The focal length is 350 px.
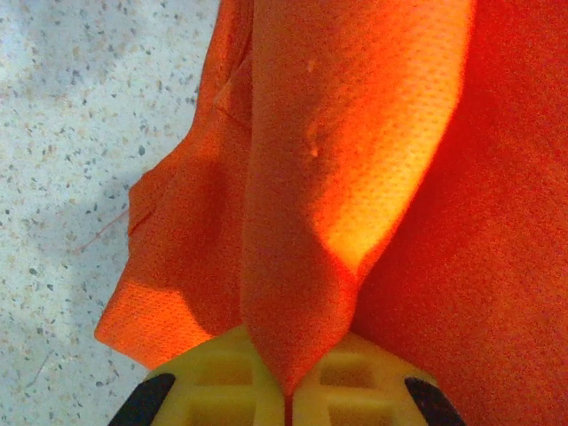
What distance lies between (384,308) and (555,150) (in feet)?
0.180

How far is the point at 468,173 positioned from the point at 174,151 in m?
0.092

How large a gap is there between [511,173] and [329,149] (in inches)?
1.94

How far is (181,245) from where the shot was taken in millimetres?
113

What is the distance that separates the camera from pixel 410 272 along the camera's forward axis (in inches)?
3.49

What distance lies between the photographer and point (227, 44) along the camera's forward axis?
0.109 metres

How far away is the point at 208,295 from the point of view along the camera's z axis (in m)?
0.113

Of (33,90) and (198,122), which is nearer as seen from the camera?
(198,122)

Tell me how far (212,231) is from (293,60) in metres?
0.062

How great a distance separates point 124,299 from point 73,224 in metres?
0.048

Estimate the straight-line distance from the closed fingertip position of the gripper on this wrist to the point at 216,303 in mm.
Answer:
31

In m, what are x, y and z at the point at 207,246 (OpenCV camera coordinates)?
(-0.025, 0.011, 0.113)

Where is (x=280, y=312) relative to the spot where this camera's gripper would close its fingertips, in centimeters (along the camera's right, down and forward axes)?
(-0.2, -1.4, -2.3)

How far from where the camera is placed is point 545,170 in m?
0.080

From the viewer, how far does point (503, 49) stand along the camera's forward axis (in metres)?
0.082

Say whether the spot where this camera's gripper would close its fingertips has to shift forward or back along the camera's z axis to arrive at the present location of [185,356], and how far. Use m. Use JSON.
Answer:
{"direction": "back", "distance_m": 0.023}

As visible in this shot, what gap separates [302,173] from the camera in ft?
0.224

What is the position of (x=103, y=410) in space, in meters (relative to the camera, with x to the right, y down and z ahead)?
(-0.076, 0.083, 0.143)

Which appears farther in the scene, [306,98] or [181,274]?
[181,274]

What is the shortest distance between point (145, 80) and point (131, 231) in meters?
0.055

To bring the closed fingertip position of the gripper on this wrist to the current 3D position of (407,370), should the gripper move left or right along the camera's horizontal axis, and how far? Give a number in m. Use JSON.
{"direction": "right", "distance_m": 0.022}

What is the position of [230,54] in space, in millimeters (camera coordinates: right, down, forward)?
(-17, -50, 109)

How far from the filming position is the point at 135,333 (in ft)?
0.387

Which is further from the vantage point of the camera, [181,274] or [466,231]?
[181,274]

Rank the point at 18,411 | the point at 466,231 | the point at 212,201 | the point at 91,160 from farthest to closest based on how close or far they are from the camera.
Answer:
the point at 18,411 > the point at 91,160 > the point at 212,201 > the point at 466,231

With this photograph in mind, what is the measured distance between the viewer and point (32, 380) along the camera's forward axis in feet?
0.515

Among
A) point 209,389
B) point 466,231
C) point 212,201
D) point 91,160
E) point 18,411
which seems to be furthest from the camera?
point 18,411
